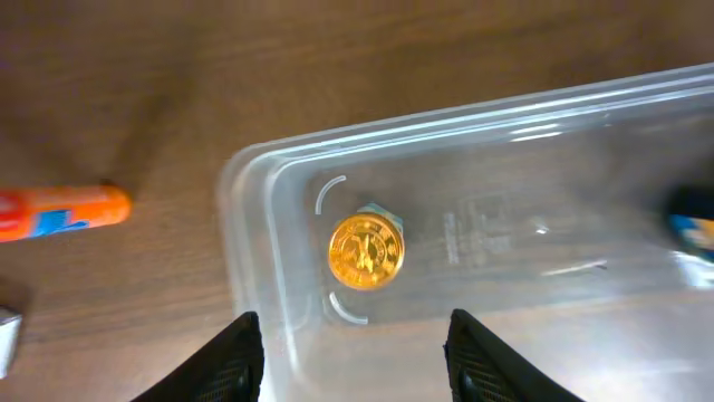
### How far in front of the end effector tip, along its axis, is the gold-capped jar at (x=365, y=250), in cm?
8.7 cm

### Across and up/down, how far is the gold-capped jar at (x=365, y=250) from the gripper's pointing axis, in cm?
right: 0.4 cm / down: 3.3 cm

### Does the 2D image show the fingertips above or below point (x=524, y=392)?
above

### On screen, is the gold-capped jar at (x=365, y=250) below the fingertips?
no

